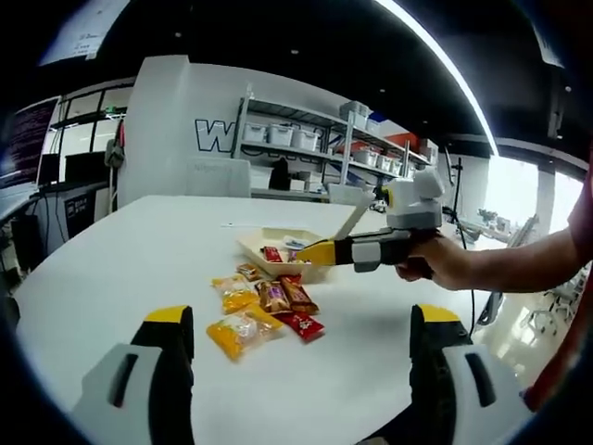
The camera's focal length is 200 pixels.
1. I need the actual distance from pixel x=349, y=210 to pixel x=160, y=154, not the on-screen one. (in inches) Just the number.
97.7
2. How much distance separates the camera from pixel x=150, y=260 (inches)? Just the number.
11.2
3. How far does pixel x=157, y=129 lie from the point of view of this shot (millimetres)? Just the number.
1882
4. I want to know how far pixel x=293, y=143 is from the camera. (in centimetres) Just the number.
238.0
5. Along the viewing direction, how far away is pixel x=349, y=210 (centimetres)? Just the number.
122.9
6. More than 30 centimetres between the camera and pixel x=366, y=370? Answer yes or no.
no
